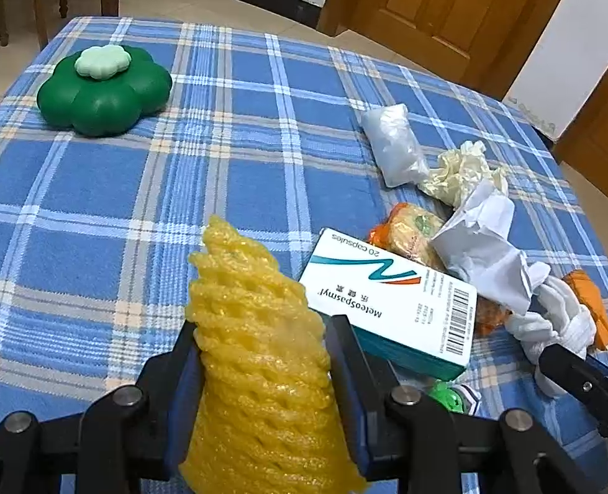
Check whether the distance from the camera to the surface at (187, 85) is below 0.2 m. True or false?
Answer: False.
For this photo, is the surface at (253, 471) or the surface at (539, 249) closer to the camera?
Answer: surface at (253, 471)
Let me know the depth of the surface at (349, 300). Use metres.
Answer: 0.169
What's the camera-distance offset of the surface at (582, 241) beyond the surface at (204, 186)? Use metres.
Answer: 0.091
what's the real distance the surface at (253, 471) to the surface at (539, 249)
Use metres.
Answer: 0.287
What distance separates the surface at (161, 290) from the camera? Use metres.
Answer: 0.172
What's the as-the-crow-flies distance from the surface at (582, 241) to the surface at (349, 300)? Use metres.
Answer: 0.291
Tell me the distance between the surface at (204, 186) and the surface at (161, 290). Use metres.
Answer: 0.072
